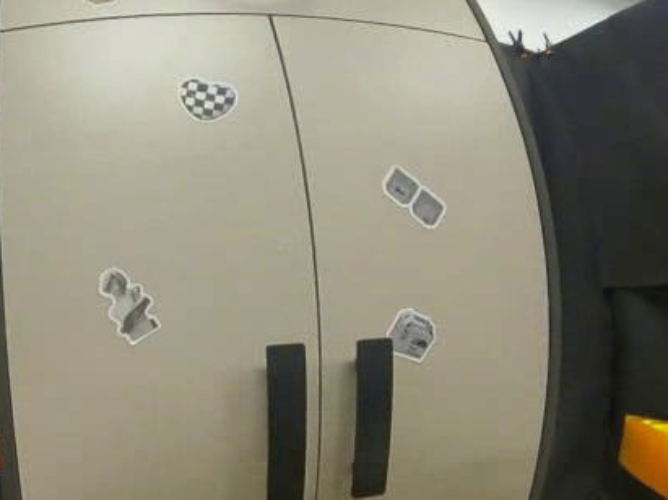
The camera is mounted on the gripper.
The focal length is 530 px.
**distance from camera to the spot at 442,465?
(A) 20.3 cm
(B) 9.5 cm
(C) 43.4 cm
(D) 92.6 cm**
(C)

**closer one? the spot at 314,456 / the spot at 62,330
(A) the spot at 314,456
(B) the spot at 62,330**
(B)

**How far back from the lens is the spot at 355,133?
(A) 45.1 cm
(B) 85.4 cm**
(A)

**What is the distance between the camera and the spot at 99,106?
(A) 80.3 cm
(B) 37.4 cm
(C) 172.4 cm**
(B)

